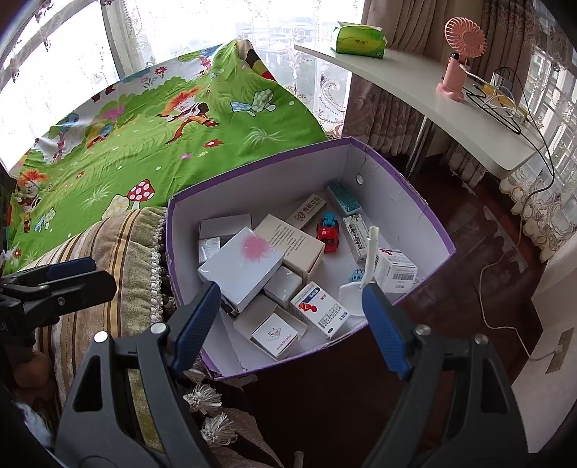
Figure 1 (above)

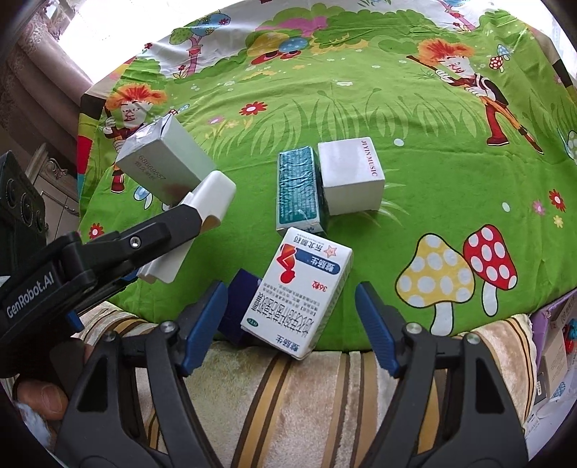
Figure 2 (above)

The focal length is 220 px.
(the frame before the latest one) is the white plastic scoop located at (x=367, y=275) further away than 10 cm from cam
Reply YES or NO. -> YES.
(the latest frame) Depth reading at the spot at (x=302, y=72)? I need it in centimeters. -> 28.5 cm.
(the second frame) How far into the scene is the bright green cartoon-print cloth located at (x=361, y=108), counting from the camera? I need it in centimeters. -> 21.6 cm.
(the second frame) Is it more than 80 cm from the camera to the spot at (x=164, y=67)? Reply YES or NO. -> NO.
